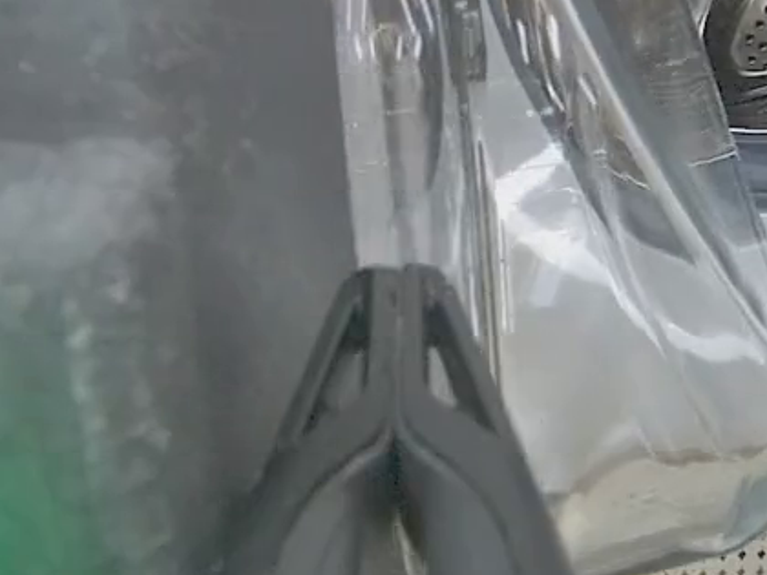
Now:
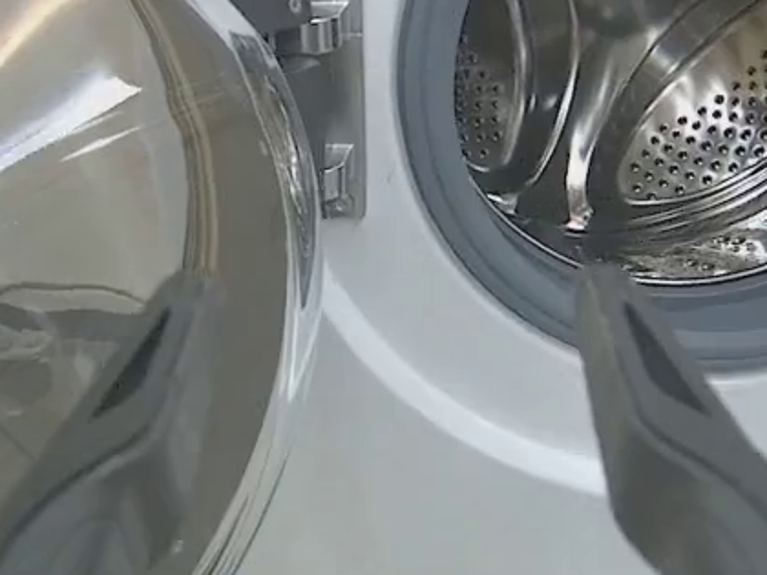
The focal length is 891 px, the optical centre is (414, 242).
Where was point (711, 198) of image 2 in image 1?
out of view
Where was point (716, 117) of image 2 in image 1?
out of view
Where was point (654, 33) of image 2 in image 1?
out of view
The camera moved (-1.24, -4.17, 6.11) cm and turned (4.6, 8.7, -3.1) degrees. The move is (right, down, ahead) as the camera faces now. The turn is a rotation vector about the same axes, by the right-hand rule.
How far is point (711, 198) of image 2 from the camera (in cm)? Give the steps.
Match in image 1: out of view, so can't triangulate
Estimated depth ≈ 84.6 cm
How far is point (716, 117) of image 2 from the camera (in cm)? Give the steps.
Match in image 1: out of view, so can't triangulate
Estimated depth ≈ 83.0 cm
